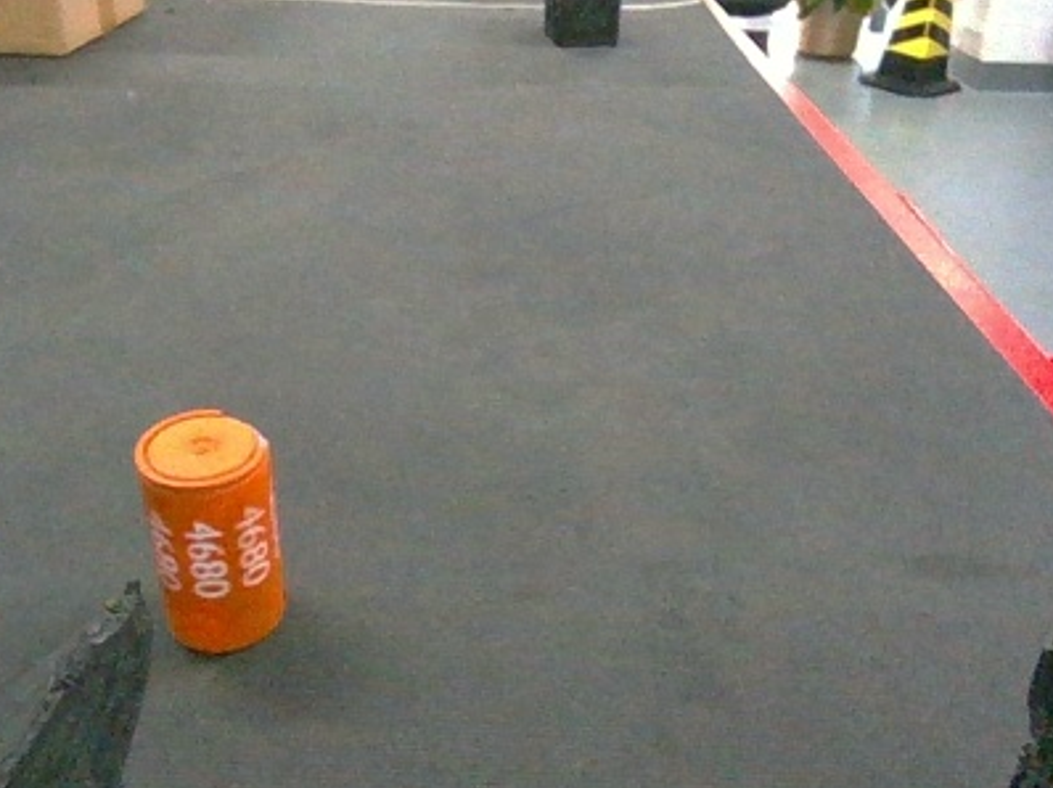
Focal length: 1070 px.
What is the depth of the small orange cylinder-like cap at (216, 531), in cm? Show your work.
True size ≈ 9.0 cm
Endpoints: (193, 410), (240, 649)
Size in pixels = √((240 - 193)² + (649 - 410)²) = 244 px
Distance from the camera = focal length × true size / size in pixels = 1070 × 9.0 / 244 = 39.5 cm
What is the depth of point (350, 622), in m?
0.41
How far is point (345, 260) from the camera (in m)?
0.71
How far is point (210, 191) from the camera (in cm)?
82.0
